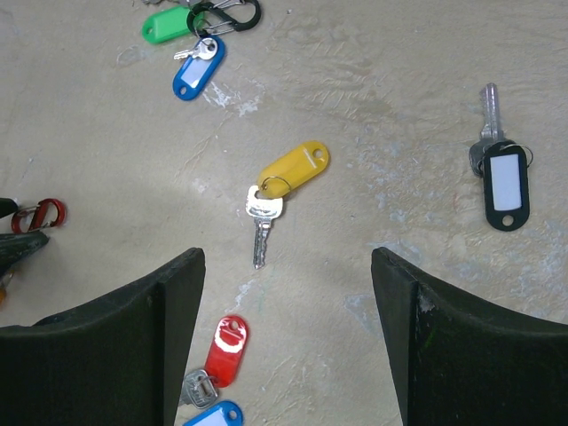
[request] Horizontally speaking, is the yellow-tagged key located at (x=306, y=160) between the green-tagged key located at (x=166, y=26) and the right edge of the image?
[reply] yes
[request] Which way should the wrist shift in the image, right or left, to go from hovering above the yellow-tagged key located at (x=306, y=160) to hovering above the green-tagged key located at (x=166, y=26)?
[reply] left
